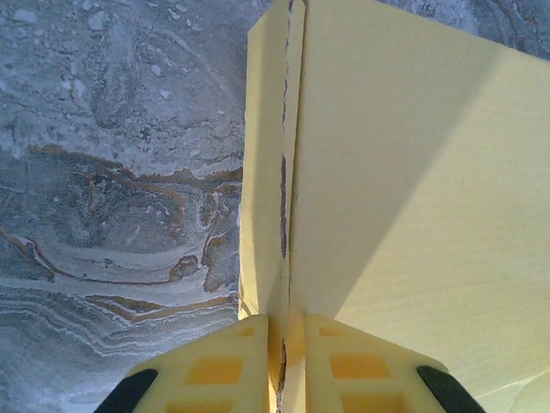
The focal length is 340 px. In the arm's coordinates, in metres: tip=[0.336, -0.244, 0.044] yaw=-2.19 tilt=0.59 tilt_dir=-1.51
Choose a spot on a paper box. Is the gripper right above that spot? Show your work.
Paper box: at (412, 172)
Going straight down, the gripper lands at: (283, 334)
Gap right in the image ≈ 0.042 m
Gap up in the image ≈ 0.045 m
Image right, in the arm's axes = (cos(yaw), sin(yaw)) = (cos(-2.19), sin(-2.19)) = (-0.580, -0.814)
Image up, in the arm's axes = (-sin(yaw), cos(yaw)) = (0.814, -0.580)
Move = gap right * image right + gap up * image up = 0.042 * (-0.580, -0.814) + 0.045 * (0.814, -0.580) = (0.012, -0.060) m
Target = tip + move = (0.336, -0.244) + (0.012, -0.060) = (0.348, -0.304) m
Distance to move = sqrt(0.012^2 + (-0.060)^2) = 0.061 m
Lined up (within 0.02 m)? 0.061 >= 0.02, so no
